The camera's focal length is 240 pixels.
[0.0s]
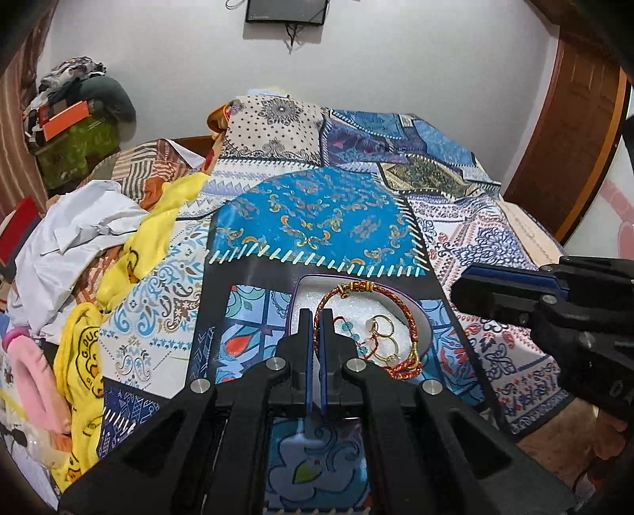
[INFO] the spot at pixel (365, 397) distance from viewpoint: 6.6 centimeters
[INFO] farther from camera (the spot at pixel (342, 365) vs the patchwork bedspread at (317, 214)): the patchwork bedspread at (317, 214)
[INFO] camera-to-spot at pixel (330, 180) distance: 34.9 centimeters
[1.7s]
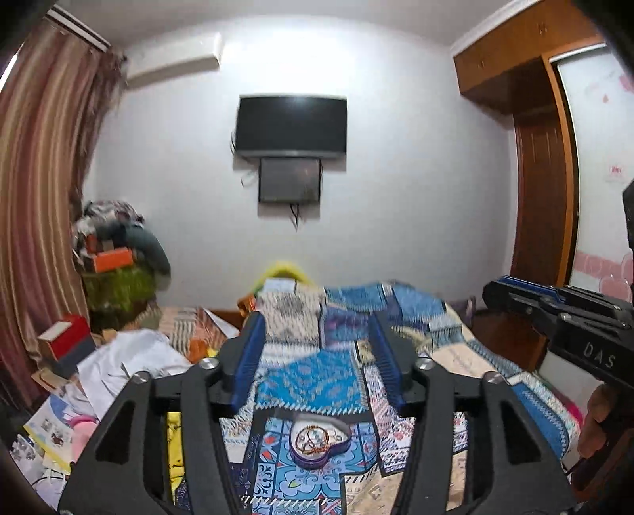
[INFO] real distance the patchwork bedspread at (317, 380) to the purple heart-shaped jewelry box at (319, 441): 17.7 centimeters
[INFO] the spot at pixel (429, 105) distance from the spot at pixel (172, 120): 196.1 centimeters
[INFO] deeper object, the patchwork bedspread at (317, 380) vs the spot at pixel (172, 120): the spot at pixel (172, 120)
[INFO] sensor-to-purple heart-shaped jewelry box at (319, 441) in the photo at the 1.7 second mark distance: 29.5 centimeters
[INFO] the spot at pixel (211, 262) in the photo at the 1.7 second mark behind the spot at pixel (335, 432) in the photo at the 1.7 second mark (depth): 127.2 centimeters
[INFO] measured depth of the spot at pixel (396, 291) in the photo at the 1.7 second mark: 101.5 centimeters
